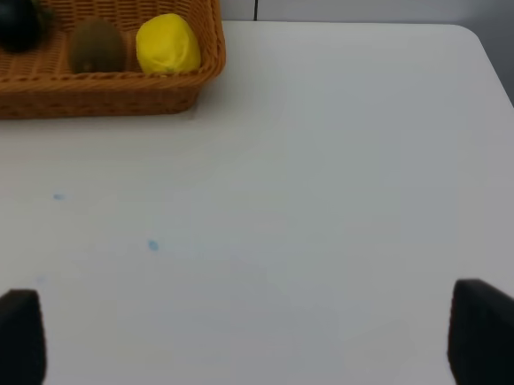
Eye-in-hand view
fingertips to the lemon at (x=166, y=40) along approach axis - 376 mm.
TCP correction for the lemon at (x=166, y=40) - 58 mm left / 5 mm up.
